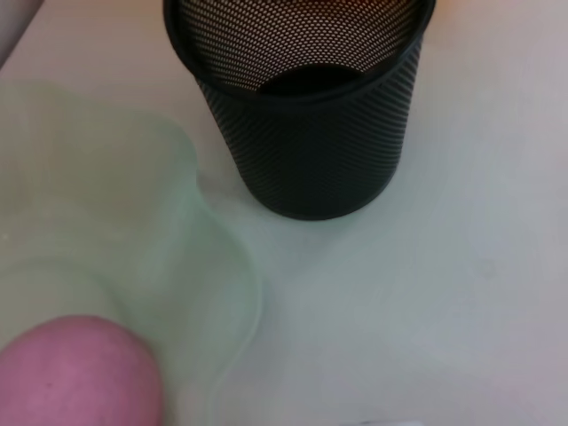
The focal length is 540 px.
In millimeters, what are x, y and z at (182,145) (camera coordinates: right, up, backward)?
(-38, 27, -214)

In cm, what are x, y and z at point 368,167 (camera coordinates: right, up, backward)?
(3.6, 1.9, -21.5)

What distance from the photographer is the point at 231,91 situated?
0.160 m

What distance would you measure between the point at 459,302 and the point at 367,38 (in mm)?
121

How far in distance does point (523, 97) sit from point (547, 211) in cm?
5.8

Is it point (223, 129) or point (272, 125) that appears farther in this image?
point (223, 129)

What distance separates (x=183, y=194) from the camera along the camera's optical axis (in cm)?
20.9

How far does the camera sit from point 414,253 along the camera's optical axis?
9.34 inches

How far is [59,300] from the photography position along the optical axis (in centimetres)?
25.0

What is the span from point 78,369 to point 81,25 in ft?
0.680

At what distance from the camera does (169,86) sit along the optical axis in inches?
11.23

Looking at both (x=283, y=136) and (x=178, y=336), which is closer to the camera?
(x=283, y=136)

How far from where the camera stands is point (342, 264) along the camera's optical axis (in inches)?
9.44

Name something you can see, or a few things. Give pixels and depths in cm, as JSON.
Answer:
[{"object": "peach", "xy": [81, 374], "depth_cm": 18.1}, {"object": "pen holder", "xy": [302, 106], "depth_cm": 15.5}]

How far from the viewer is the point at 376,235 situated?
0.242 m

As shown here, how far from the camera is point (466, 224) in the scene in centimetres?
23.9

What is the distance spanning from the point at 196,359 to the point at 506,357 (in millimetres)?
123

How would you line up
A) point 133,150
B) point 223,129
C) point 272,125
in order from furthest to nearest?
point 133,150 > point 223,129 > point 272,125
